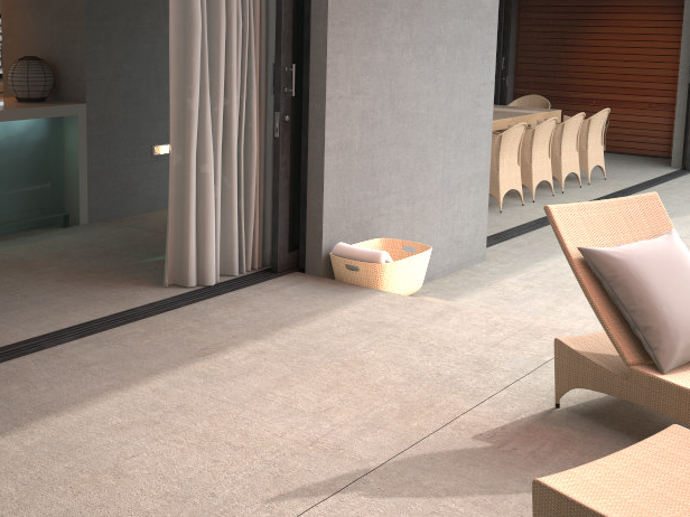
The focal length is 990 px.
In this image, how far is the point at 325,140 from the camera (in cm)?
589

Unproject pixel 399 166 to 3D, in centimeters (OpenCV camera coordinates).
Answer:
(36, -62, 663)

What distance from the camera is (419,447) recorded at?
3.78 m

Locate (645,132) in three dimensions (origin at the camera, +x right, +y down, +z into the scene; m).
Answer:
(5.23, -2.22, 17.64)

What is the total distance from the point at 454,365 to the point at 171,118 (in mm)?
2112

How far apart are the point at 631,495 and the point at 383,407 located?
4.59ft

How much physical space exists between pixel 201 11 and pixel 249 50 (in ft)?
1.49

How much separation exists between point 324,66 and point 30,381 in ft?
8.50

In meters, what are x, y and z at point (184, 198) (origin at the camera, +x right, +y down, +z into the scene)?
(-0.91, -0.34, 5.57)

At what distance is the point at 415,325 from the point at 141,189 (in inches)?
128

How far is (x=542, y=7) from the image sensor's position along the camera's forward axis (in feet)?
59.8

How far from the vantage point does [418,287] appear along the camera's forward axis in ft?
20.5

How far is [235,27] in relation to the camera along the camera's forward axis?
5.57m

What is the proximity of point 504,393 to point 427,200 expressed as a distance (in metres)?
2.84

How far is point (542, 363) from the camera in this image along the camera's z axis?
4742mm

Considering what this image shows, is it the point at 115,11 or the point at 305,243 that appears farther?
the point at 115,11

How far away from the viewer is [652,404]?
3818mm

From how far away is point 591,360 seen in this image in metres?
4.03

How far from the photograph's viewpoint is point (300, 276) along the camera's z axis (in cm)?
608

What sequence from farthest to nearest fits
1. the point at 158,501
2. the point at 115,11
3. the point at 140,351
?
the point at 115,11 > the point at 140,351 > the point at 158,501

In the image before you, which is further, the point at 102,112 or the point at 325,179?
the point at 102,112

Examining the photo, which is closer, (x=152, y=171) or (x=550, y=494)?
(x=550, y=494)

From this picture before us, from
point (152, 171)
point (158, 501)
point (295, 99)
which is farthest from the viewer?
point (152, 171)
